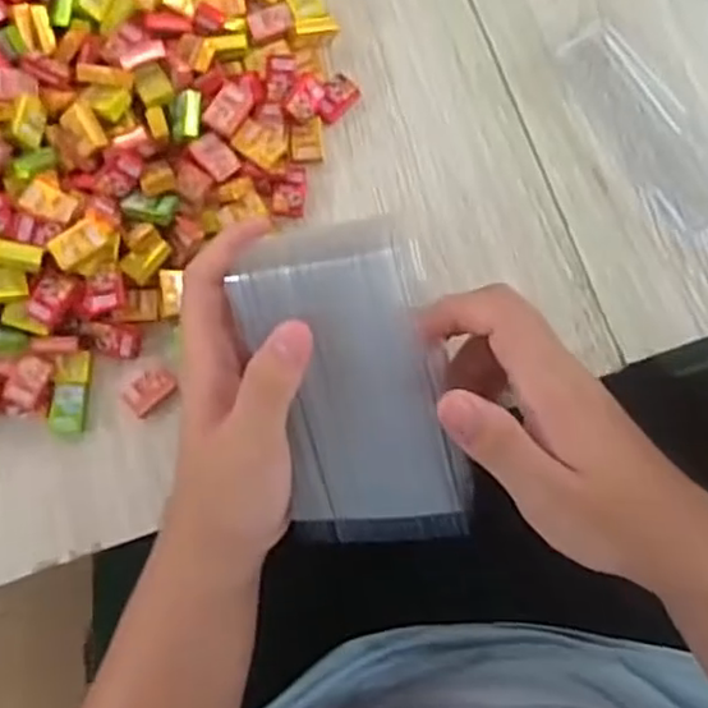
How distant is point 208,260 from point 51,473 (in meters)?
0.153

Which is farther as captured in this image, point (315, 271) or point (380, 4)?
point (380, 4)

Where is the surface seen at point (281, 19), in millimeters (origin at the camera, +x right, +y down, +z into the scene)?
(-41, -189, 445)

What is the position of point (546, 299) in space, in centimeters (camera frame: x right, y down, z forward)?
(10.2, -2.9, 43.2)

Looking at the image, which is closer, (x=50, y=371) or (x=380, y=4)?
(x=50, y=371)

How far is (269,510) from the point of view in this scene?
35.3cm

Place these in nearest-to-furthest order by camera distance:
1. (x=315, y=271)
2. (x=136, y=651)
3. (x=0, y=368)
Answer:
(x=315, y=271) → (x=136, y=651) → (x=0, y=368)

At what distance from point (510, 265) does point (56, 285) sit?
0.237 m

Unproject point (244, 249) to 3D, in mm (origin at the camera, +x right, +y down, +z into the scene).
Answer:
(-49, -47, 359)

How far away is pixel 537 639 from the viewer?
54.0 centimetres

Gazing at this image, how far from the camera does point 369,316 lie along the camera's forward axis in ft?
1.088

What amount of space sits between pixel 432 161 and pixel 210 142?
4.81 inches

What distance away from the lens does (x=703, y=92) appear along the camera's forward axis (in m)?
0.449

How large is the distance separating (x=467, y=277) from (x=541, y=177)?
7.1cm

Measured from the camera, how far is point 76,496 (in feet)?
1.394

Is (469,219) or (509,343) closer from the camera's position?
(509,343)

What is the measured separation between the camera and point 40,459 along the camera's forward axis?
43.0 cm

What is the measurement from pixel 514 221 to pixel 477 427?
0.156m

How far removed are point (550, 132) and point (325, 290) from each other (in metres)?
0.192

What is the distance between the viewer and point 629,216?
1.435 feet

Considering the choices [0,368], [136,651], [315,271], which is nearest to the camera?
[315,271]

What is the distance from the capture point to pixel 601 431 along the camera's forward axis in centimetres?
34.0

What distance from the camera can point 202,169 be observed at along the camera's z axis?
424 mm
